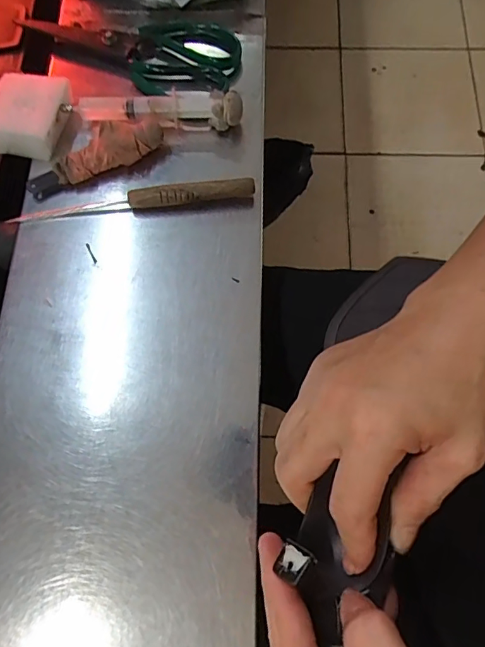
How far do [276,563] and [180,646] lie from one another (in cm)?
11.4

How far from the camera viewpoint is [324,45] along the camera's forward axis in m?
1.65

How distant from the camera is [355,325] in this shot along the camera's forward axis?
30.1cm

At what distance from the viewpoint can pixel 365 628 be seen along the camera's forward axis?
0.20 metres

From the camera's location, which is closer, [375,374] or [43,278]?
[375,374]

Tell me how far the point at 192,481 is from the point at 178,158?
0.874ft

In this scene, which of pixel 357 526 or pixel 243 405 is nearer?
pixel 357 526

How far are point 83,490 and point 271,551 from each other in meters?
0.14

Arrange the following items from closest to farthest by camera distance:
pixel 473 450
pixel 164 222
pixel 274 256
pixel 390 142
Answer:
1. pixel 473 450
2. pixel 164 222
3. pixel 274 256
4. pixel 390 142

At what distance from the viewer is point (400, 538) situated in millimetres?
231

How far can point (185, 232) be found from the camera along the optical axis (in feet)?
1.26

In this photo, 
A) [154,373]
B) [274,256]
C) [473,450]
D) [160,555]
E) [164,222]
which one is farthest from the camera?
[274,256]

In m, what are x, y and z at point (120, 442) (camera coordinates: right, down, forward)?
(-0.084, 0.082, 0.329)

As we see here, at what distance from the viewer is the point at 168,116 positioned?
410 mm

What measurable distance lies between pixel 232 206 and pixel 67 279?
14.5cm

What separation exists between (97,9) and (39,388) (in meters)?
0.38

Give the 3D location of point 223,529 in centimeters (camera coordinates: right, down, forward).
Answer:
(-1.2, 13.4, 31.1)

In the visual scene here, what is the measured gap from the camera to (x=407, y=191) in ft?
4.54

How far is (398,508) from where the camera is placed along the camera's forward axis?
22.9cm

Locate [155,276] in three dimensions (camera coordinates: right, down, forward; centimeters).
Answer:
(-6.7, -3.6, 36.8)

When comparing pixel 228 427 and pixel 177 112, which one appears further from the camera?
pixel 177 112

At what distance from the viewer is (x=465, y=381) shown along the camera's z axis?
20.9 cm

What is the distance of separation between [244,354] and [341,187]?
115.8 cm
